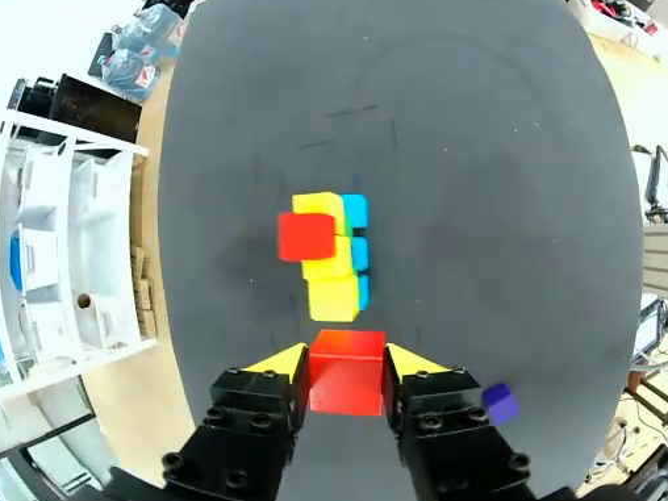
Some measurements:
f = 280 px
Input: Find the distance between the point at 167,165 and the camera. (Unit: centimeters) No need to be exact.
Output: 35 cm
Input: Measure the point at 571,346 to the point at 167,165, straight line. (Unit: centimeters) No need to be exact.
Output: 60 cm
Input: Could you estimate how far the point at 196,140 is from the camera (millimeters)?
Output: 334 mm
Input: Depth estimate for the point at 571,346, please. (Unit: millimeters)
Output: 221 mm
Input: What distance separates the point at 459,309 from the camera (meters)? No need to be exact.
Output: 0.26 m
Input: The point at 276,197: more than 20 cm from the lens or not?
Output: Yes
